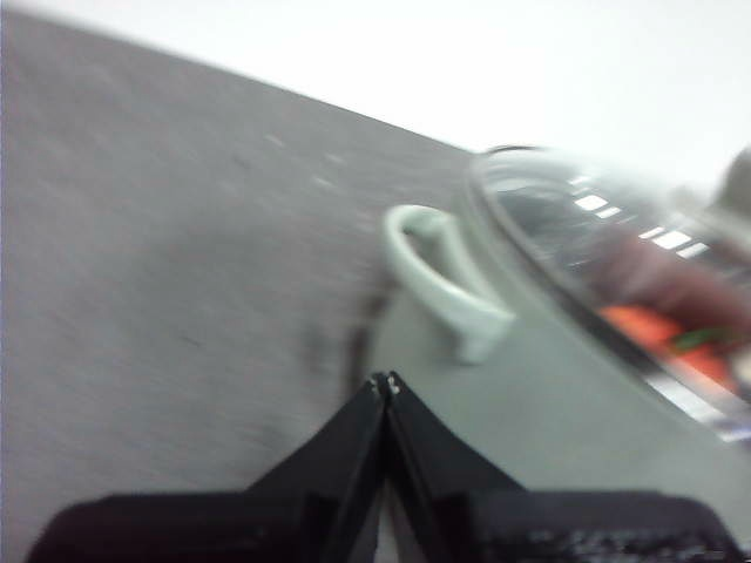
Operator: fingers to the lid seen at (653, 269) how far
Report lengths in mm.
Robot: Around 217 millimeters, I'd say.
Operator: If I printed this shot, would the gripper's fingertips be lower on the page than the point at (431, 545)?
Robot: No.
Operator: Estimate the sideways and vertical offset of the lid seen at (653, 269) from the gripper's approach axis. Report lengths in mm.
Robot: Move the gripper 145 millimeters right and 23 millimeters down.
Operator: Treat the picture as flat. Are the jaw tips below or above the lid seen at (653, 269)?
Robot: In the picture, the jaw tips are below the lid seen at (653, 269).
